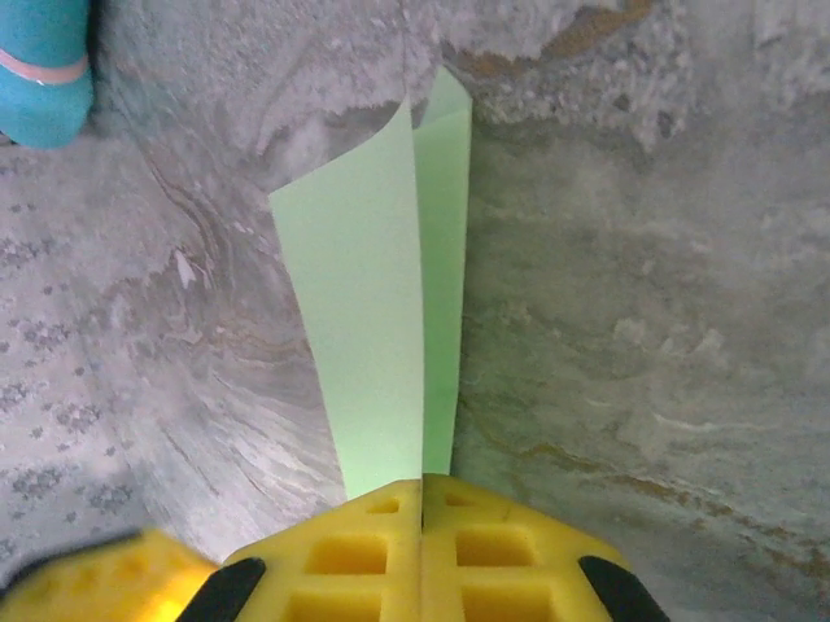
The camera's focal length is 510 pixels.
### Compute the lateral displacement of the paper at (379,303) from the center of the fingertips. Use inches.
left 0.4 in

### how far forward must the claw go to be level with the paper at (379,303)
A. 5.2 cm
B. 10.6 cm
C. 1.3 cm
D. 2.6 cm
A

